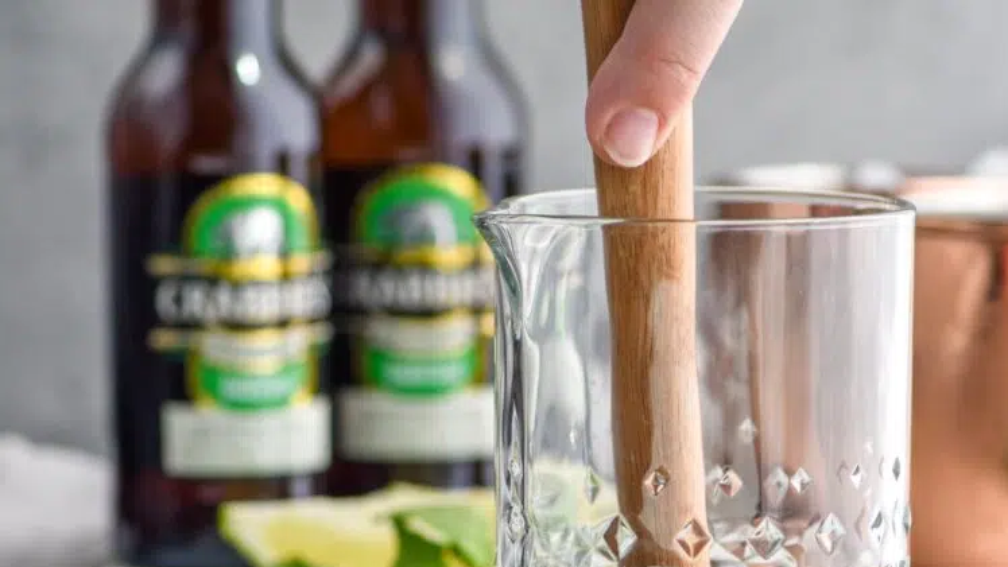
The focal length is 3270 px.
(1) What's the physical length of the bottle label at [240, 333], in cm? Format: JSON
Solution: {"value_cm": 8.9}
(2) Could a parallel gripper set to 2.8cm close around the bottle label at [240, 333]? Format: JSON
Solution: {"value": false}
